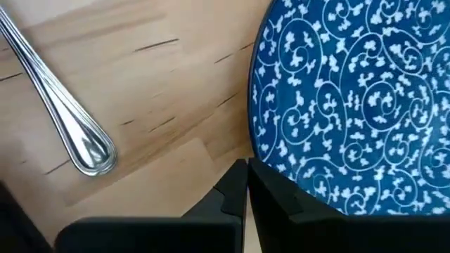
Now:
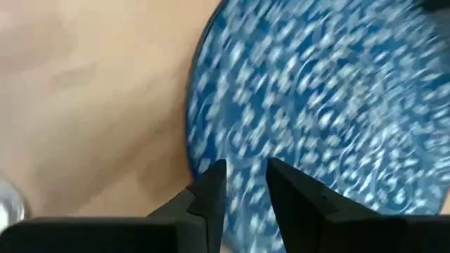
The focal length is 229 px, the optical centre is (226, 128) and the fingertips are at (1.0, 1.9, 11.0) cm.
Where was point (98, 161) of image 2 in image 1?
[165, 126]
